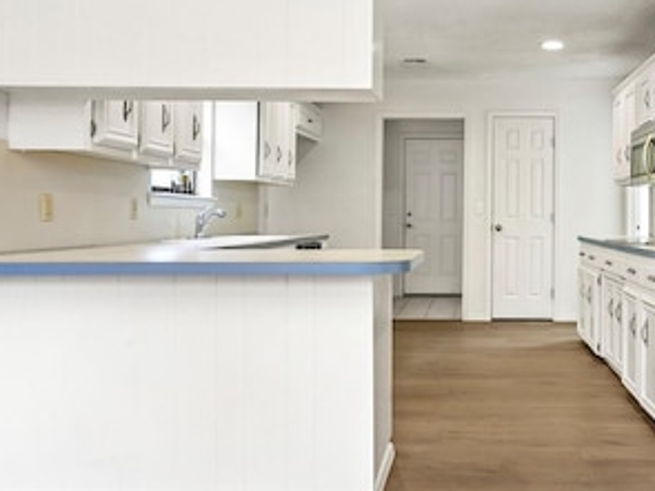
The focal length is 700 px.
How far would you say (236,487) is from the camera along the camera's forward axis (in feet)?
8.44

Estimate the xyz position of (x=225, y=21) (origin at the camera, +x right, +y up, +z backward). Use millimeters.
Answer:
(-329, 764, -2471)

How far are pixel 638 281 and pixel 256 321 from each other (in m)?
2.21

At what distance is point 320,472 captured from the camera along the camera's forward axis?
251 cm

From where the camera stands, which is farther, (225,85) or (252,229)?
(252,229)

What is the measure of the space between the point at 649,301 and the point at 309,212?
4.12m

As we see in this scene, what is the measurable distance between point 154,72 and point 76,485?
1.45 metres

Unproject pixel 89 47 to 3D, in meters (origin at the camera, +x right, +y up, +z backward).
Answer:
(-0.78, 0.68, -2.58)

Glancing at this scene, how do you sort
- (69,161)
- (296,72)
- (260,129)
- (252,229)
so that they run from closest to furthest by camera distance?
(296,72)
(69,161)
(260,129)
(252,229)

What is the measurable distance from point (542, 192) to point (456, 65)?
1.55 meters

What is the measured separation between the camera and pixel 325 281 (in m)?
2.47

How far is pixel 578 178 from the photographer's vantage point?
649 centimetres

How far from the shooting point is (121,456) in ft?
8.67

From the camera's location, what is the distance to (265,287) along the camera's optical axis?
2526 millimetres

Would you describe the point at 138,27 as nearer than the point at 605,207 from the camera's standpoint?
Yes

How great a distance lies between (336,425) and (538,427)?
1.35 meters

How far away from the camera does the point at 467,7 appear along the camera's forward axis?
14.2ft

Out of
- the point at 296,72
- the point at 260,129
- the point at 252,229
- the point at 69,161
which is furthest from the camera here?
the point at 252,229

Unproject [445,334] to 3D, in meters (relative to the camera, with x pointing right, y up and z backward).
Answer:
(1.07, -0.79, -6.21)

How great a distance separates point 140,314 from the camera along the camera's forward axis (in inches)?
103

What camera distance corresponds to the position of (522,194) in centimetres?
665

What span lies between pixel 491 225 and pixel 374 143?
1.40m
